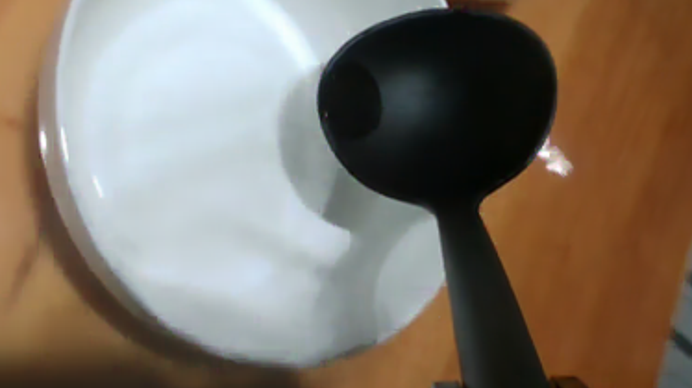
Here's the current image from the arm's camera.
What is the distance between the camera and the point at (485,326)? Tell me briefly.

I'd estimate 18.8cm.

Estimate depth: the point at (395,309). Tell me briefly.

That's 34.0cm.

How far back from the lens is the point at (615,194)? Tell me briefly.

Roughly 54.1cm.

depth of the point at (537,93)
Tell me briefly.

About 27.2cm.

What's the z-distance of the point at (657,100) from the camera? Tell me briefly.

Looks like 57.6cm.

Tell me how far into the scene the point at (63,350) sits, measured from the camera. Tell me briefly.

Approximately 34.3cm.

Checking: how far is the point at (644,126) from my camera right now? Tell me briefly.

Looks like 56.5cm.

